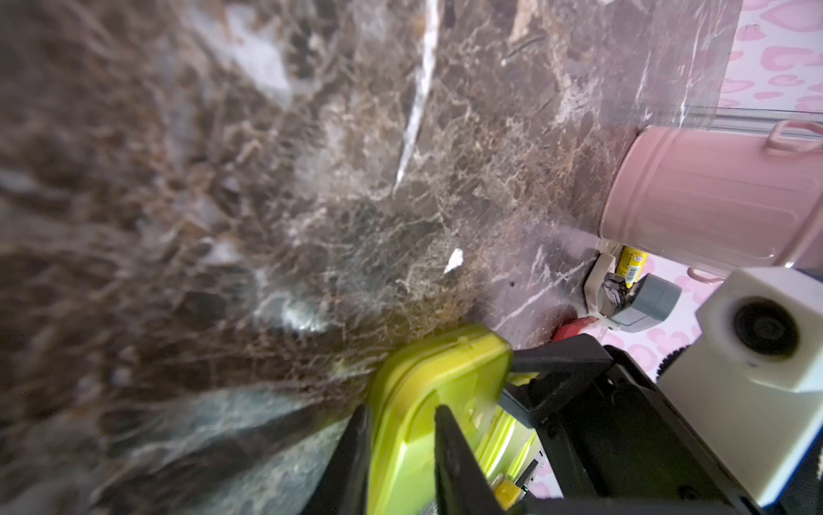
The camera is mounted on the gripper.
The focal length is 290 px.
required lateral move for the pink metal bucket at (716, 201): right
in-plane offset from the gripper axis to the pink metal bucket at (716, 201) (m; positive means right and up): [0.200, 0.035]
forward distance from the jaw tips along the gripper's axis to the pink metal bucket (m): 0.116
